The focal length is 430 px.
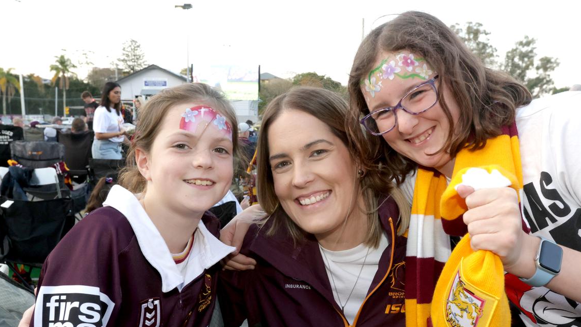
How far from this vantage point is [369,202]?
2.29m

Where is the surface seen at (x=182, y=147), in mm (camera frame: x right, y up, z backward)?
(-512, 77, -2069)

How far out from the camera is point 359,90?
6.71 feet

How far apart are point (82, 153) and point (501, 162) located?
7.47 metres

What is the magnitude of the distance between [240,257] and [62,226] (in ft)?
10.7

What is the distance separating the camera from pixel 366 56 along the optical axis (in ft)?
6.28

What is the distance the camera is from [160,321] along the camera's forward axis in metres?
1.83

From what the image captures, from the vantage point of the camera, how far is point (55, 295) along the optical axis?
1.52m

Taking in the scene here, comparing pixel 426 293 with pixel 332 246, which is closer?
pixel 426 293

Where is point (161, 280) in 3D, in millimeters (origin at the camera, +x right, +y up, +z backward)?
(-543, -492, -1841)

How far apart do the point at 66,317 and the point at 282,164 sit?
1.16 m

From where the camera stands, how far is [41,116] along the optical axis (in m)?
33.6

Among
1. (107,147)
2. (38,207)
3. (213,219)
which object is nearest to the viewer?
(213,219)

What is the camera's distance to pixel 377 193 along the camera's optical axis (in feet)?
7.55

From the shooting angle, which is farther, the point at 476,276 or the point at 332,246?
the point at 332,246

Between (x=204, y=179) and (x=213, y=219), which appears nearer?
(x=204, y=179)

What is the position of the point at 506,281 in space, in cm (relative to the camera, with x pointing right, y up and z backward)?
(88, -48, -175)

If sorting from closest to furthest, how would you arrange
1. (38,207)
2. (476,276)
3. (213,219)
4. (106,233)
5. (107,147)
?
1. (476,276)
2. (106,233)
3. (213,219)
4. (38,207)
5. (107,147)

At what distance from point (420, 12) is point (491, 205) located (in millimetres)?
1019

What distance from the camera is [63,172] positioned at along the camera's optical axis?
22.0 feet

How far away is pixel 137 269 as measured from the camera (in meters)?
1.77

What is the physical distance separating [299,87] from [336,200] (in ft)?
2.19

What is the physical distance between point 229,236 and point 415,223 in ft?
3.27
